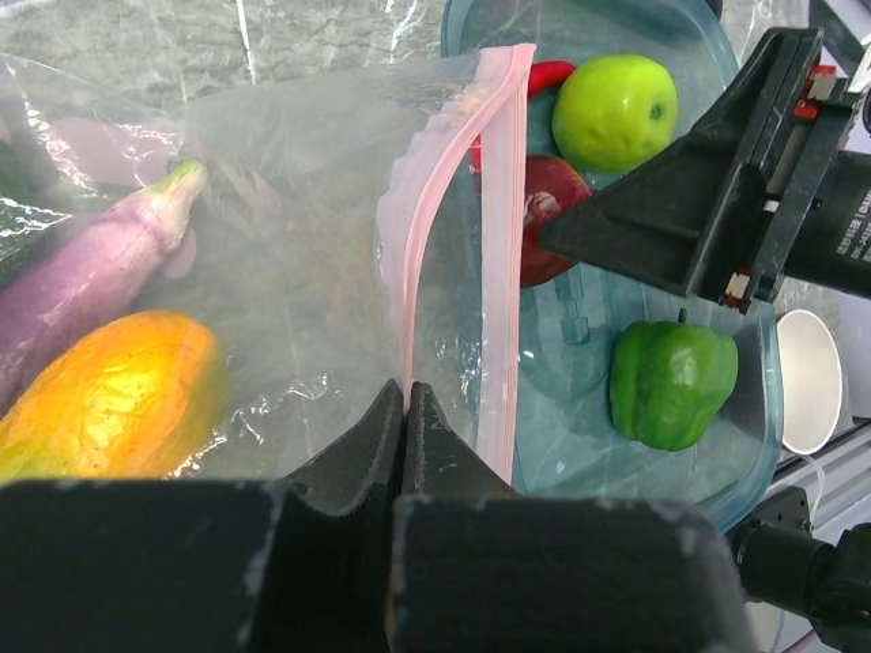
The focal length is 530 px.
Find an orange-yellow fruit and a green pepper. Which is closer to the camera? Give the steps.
Orange-yellow fruit: pixel (109, 395), depth ≈ 18.5 cm
Green pepper: pixel (671, 384), depth ≈ 35.5 cm
Comparison: 18.5 < 35.5
Closer to the camera: orange-yellow fruit
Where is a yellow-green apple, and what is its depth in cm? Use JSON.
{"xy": [615, 109], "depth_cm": 32.7}
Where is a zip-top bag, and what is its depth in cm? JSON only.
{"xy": [300, 259], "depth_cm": 29.7}
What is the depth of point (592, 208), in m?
0.240
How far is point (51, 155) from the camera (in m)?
0.243
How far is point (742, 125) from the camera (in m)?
0.200
